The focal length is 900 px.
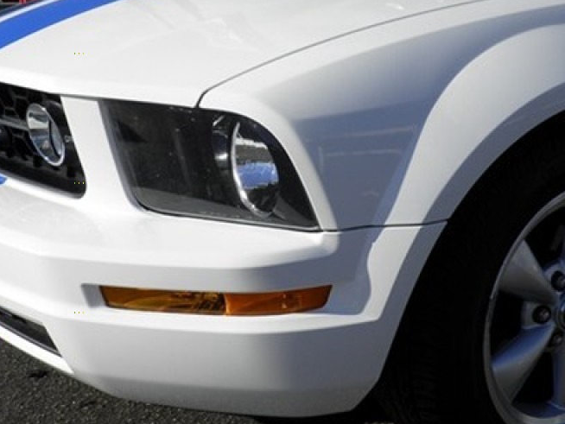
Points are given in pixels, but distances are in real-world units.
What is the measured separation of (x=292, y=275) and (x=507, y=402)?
0.63m

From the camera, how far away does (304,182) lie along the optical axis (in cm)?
154

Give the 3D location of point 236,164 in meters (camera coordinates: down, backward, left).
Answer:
(-0.08, -1.62, 0.08)

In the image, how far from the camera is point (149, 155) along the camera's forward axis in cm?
168

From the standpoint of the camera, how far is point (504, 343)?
74.9 inches

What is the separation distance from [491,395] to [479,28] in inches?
28.9

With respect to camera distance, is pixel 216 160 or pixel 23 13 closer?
pixel 216 160

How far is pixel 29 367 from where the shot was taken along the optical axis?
258 centimetres

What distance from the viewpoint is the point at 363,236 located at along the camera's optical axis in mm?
1565

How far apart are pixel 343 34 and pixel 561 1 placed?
1.65 feet

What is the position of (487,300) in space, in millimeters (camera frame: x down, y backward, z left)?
(171, -1713, -395)

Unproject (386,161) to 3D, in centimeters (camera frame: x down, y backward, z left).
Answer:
(-9, -157, -18)

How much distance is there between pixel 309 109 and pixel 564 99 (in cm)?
52

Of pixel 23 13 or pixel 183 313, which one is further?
pixel 23 13

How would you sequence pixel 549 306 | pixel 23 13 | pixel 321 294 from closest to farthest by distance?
pixel 321 294 → pixel 549 306 → pixel 23 13

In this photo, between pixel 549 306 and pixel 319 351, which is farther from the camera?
pixel 549 306

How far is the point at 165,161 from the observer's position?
167 centimetres

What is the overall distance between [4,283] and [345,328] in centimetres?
66

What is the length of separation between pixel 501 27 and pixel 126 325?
2.97 feet

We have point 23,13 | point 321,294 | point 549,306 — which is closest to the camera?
point 321,294

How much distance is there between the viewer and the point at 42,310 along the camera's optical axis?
1.67 m

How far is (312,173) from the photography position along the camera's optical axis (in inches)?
60.5

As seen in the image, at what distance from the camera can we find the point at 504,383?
1.85m
